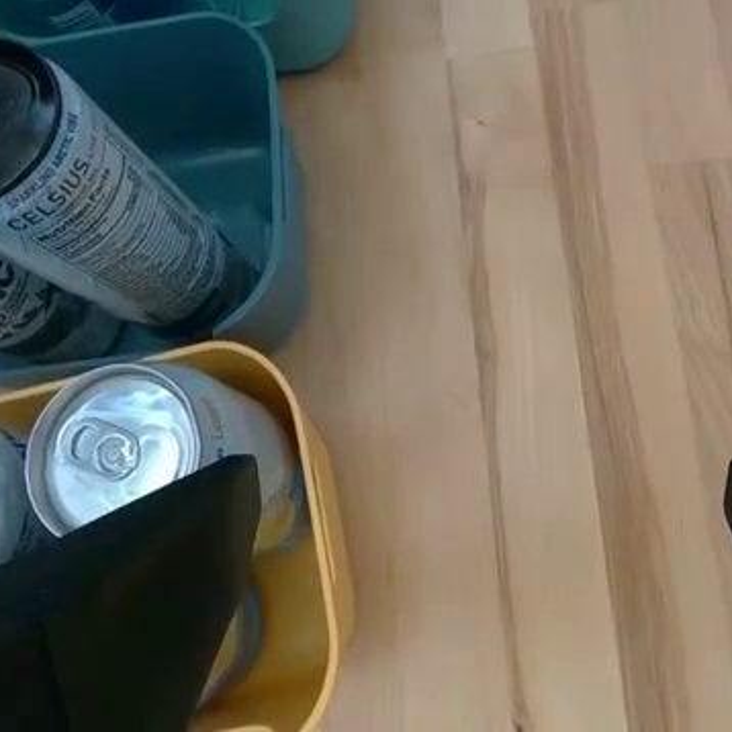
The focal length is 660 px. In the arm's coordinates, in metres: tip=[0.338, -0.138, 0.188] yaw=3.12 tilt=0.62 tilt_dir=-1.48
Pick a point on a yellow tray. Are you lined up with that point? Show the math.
Yellow tray: pixel (275, 702)
Going straight down, the gripper lands at: (508, 529)
Error right in the picture ≈ -0.100 m
Error up in the picture ≈ -0.071 m
Picture right, in the arm's axes = (cos(yaw), sin(yaw)) = (cos(3.12), sin(3.12)) = (-1.000, 0.022)
Picture up, in the arm's axes = (-sin(yaw), cos(yaw)) = (-0.022, -1.000)
Move = error right · picture right + error up · picture up = -0.100 · (-1.000, 0.022) + (-0.071) · (-0.022, -1.000) = (0.102, 0.069) m
Target = tip + move = (0.338, -0.138) + (0.102, 0.069) = (0.440, -0.069) m
Distance to move = √(0.102² + 0.069²) = 0.123 m
Lined up (within 0.02 m)? 0.123 ≥ 0.02, so no
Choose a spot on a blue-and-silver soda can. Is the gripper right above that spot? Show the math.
Blue-and-silver soda can: pixel (7, 156)
Going straight down, the gripper lands at: (508, 529)
Error right in the picture ≈ -0.136 m
Error up in the picture ≈ 0.096 m
Picture right, in the arm's axes = (cos(yaw), sin(yaw)) = (cos(3.12), sin(3.12)) = (-1.000, 0.022)
Picture up, in the arm's axes = (-sin(yaw), cos(yaw)) = (-0.022, -1.000)
Move = error right · picture right + error up · picture up = -0.136 · (-1.000, 0.022) + 0.096 · (-0.022, -1.000) = (0.134, -0.099) m
Target = tip + move = (0.338, -0.138) + (0.134, -0.099) = (0.472, -0.237) m
Distance to move = √(0.134² + (-0.099)²) = 0.167 m
Lined up (within 0.02 m)? 0.167 ≥ 0.02, so no
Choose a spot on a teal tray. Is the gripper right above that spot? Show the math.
Teal tray: pixel (189, 97)
Going straight down, the gripper lands at: (508, 529)
Error right in the picture ≈ -0.147 m
Error up in the picture ≈ 0.202 m
Picture right, in the arm's axes = (cos(yaw), sin(yaw)) = (cos(3.12), sin(3.12)) = (-1.000, 0.022)
Picture up, in the arm's axes = (-sin(yaw), cos(yaw)) = (-0.022, -1.000)
Move = error right · picture right + error up · picture up = -0.147 · (-1.000, 0.022) + 0.202 · (-0.022, -1.000) = (0.143, -0.205) m
Target = tip + move = (0.338, -0.138) + (0.143, -0.205) = (0.481, -0.343) m
Distance to move = √(0.143² + (-0.205)²) = 0.250 m
Lined up (within 0.02 m)? 0.250 ≥ 0.02, so no
